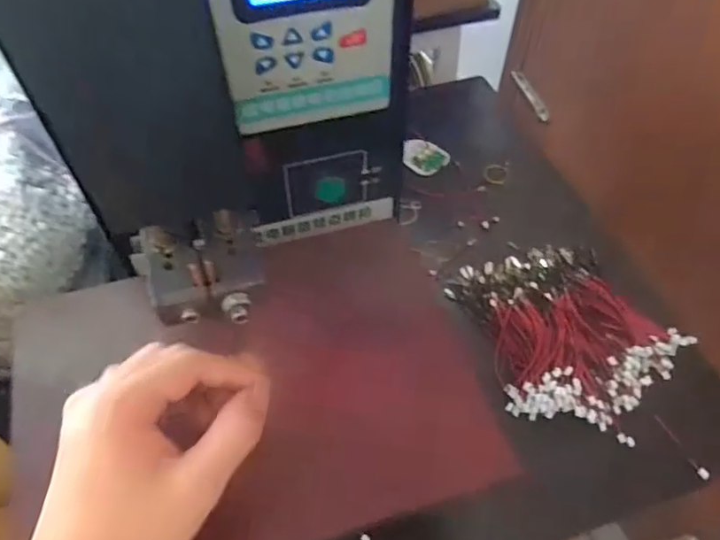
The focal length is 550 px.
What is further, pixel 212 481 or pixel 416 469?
pixel 416 469

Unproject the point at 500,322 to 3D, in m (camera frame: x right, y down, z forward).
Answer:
(0.132, 0.051, 0.499)

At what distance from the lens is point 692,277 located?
2.786 feet

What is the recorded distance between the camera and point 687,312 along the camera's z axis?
0.860m

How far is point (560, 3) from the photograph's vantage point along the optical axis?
976 mm

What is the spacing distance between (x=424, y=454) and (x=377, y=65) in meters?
0.264

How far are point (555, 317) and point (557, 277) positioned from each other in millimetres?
64

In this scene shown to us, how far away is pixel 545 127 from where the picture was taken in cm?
105.2

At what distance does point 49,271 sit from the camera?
43.2cm

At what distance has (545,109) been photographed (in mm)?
1044

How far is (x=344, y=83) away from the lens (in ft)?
1.254

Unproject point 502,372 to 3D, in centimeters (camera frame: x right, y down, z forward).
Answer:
(12.8, 9.3, 47.4)

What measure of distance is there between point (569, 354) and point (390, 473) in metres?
0.200

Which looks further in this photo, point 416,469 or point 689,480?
point 689,480

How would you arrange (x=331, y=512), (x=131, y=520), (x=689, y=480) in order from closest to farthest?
(x=131, y=520) → (x=331, y=512) → (x=689, y=480)

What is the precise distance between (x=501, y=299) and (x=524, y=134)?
0.686 metres

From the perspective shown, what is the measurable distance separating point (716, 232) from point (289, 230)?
0.679m

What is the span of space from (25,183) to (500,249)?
16.71 inches

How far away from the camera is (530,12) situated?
41.82 inches

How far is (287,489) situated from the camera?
0.344 m

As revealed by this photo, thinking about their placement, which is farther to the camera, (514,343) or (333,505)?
(514,343)

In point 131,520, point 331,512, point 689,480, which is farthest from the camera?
point 689,480

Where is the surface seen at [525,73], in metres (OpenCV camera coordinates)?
(0.323, -0.371, 1.093)
